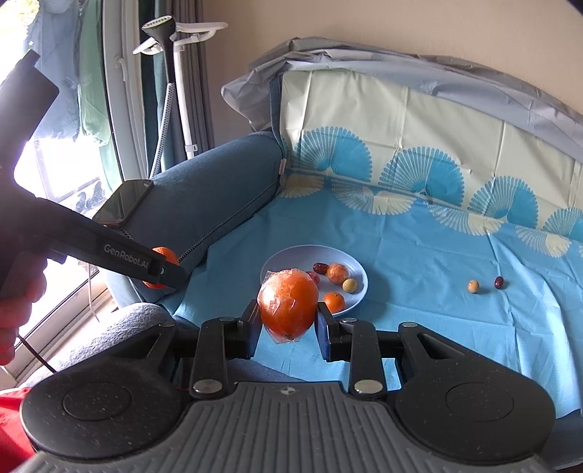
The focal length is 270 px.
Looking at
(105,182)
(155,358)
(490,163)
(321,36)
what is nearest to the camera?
(155,358)

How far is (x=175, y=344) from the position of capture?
0.08 metres

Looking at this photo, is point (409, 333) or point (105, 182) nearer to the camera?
point (409, 333)

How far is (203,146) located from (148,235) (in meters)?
0.87

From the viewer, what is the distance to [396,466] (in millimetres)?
32

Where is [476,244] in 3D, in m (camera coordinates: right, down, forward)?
(0.490, 0.001, 0.594)

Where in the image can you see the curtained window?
(92,109)

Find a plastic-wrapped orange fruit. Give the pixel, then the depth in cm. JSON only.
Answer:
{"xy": [289, 307], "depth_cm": 12.7}

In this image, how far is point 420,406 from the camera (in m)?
0.05

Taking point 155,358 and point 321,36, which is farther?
point 321,36

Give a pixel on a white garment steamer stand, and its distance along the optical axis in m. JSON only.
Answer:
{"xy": [175, 72], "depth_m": 0.765}

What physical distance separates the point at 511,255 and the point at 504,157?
0.993 feet

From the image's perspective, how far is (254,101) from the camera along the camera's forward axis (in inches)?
33.62

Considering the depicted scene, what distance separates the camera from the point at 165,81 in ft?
2.58

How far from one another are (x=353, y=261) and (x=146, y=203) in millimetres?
417

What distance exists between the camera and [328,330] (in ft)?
0.33

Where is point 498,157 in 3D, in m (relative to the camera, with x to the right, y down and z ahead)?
(0.624, -0.259, 0.607)

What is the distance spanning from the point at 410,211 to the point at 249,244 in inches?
18.16

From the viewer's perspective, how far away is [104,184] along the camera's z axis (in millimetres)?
1521

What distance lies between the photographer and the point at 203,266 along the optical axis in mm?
538
